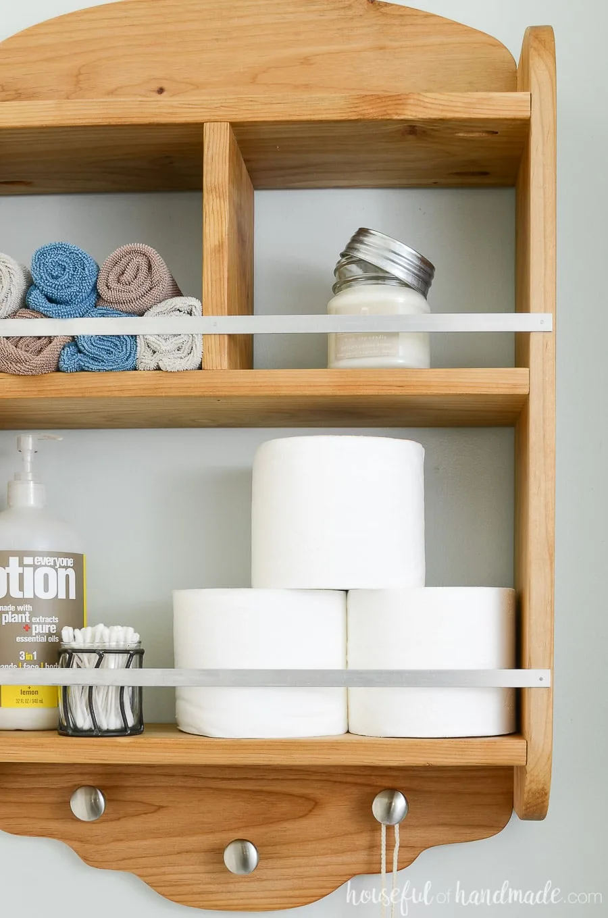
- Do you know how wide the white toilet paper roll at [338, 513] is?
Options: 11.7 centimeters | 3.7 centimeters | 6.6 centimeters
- 11.7 centimeters
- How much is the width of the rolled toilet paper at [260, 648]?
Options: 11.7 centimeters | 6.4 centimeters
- 11.7 centimeters
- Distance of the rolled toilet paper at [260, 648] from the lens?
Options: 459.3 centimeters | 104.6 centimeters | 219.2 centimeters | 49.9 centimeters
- 104.6 centimeters
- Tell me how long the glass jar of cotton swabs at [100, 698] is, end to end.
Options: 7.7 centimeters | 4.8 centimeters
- 7.7 centimeters
